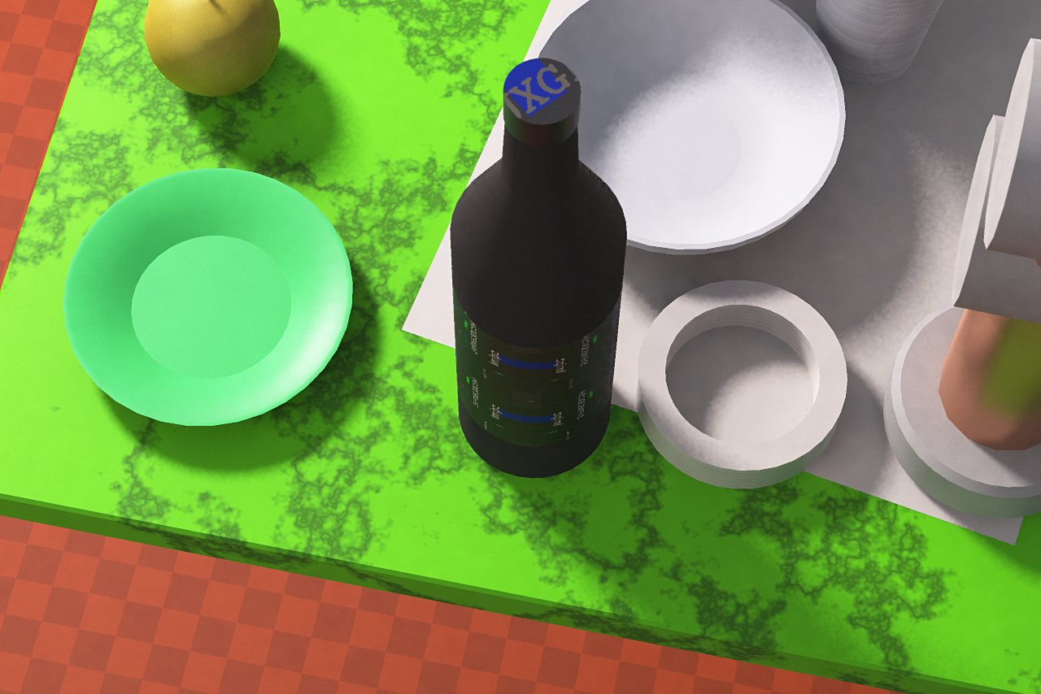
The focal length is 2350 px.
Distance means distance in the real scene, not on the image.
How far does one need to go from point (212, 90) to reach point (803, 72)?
0.308m

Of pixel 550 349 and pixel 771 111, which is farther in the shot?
pixel 771 111

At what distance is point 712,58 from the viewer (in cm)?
125.2

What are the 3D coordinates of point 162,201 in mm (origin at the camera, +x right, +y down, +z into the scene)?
(-184, -75, 1208)

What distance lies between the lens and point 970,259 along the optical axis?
3.160ft

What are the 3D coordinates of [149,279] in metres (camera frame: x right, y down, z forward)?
(-0.190, -0.034, 1.200)

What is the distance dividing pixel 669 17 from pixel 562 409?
26.7 cm

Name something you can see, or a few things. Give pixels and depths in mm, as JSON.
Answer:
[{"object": "plate", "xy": [207, 297], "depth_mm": 1196}, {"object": "bottle", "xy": [537, 286], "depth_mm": 981}]

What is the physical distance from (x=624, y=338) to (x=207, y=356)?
21.0cm

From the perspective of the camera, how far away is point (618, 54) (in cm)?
124.9

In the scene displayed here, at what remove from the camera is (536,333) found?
3.312ft

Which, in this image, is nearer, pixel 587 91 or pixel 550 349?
pixel 550 349

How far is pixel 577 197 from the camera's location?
3.151 ft

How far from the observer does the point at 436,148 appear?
1239 millimetres

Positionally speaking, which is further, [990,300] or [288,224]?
[288,224]

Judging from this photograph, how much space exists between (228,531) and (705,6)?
376 mm

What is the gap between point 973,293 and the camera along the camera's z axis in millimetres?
977

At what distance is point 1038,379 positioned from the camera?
3.459ft
